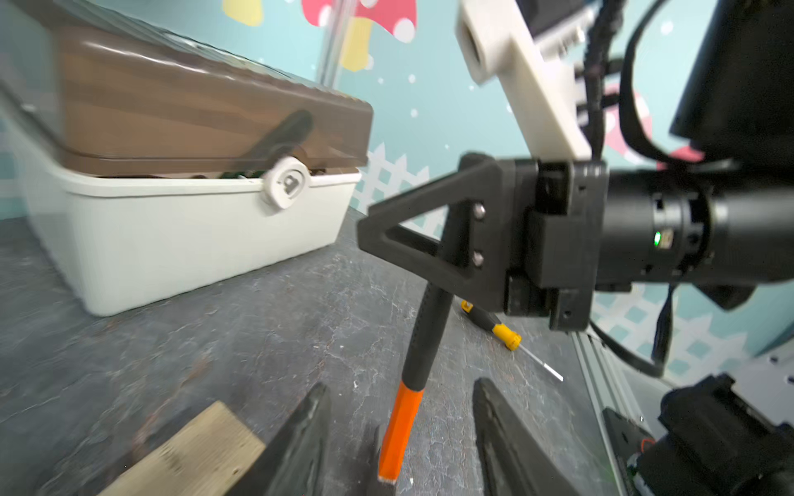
Query: fingertips to the wooden block under 40 centimetres?
Result: yep
Query: What is the fingertip distance to the yellow-and-black screwdriver in cm? Reply in plain English.
Result: From the fingertips, the distance to the yellow-and-black screwdriver comes to 40.4 centimetres.
